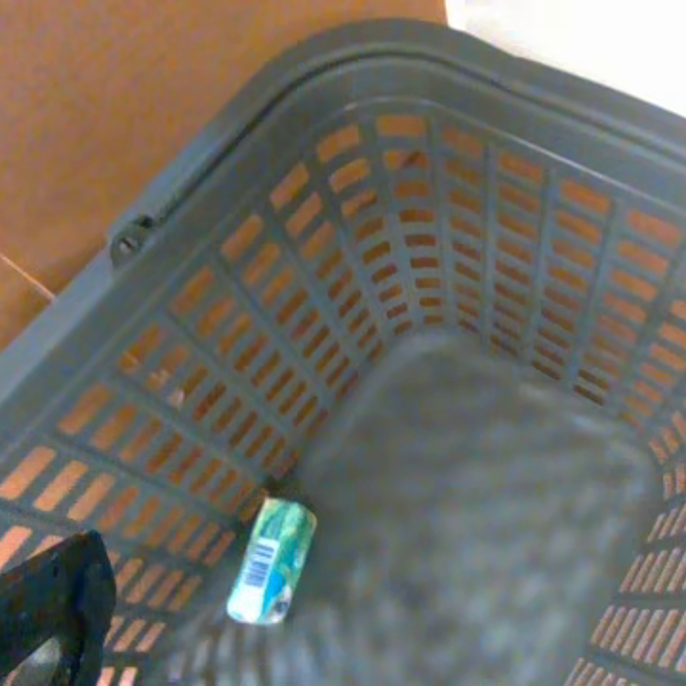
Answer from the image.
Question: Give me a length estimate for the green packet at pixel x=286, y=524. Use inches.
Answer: 2.9 in

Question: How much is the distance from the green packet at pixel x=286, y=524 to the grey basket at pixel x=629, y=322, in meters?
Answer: 0.246 m

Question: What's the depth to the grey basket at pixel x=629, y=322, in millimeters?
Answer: 348 mm

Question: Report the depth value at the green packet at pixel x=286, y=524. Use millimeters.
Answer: 397 mm

